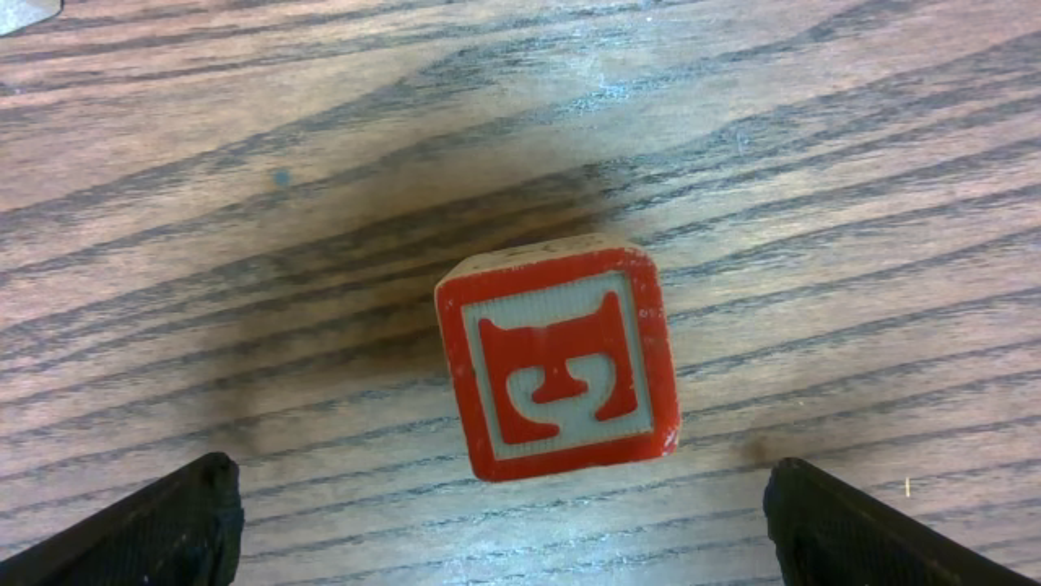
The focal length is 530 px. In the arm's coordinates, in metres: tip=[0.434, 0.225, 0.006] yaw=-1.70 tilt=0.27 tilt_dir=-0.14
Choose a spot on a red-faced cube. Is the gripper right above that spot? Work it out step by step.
Red-faced cube: at (550, 311)
Where the gripper would land: (514, 455)
Offset right in the picture ≈ 0.006 m
Offset up in the picture ≈ 0.035 m
Picture right, in the arm's axes = (cos(yaw), sin(yaw)) = (cos(-1.70), sin(-1.70)) = (-0.129, -0.992)
Picture up, in the arm's axes = (-sin(yaw), cos(yaw)) = (0.992, -0.129)
Move = offset right × picture right + offset up × picture up = 0.006 × (-0.129, -0.992) + 0.035 × (0.992, -0.129) = (0.034, -0.010) m
Target = tip + move = (0.434, 0.225) + (0.034, -0.010) = (0.468, 0.215) m
Distance to move = √(0.034² + (-0.010)²) = 0.035 m
Lined up (within 0.02 m)? 0.035 ≥ 0.02, so no
